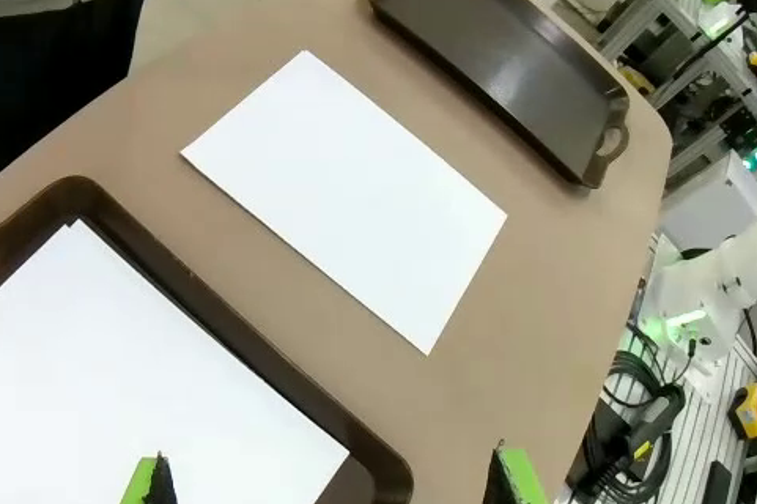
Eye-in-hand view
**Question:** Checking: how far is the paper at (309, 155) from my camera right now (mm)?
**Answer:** Estimated at 553 mm.

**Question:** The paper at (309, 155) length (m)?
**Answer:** Roughly 0.293 m.

